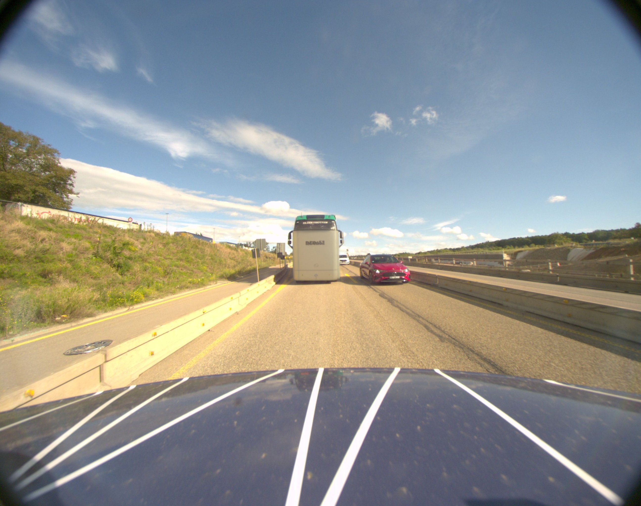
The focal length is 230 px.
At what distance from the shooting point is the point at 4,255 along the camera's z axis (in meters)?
8.26

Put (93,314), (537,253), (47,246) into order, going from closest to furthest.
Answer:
1. (93,314)
2. (47,246)
3. (537,253)

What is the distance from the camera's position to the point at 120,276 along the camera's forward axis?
11.3 m

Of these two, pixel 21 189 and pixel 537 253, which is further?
pixel 537 253

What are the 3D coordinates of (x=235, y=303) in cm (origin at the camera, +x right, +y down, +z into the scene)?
(-238, 132, 624)

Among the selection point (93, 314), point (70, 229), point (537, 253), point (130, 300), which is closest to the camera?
point (93, 314)

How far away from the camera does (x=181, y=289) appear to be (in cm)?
1055

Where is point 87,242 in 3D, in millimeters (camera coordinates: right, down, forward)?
(-13088, -762, 12595)

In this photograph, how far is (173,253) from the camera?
18553mm

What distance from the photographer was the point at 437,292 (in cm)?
883

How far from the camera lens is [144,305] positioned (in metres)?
7.81

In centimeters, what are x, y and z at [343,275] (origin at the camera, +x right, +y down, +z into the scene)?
(164, 152, 1736)

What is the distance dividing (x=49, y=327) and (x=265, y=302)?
5.25m

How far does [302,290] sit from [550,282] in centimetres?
1298

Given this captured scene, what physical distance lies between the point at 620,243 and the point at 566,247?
1334 cm

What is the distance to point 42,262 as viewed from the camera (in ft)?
28.9

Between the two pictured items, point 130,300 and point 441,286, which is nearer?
point 130,300

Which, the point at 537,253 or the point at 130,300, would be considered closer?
the point at 130,300

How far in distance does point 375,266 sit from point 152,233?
64.0 feet

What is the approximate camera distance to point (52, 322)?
17.6 feet

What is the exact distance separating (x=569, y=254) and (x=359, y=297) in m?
82.1

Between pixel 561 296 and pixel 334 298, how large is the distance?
8212 mm

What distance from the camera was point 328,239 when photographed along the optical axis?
1335 centimetres
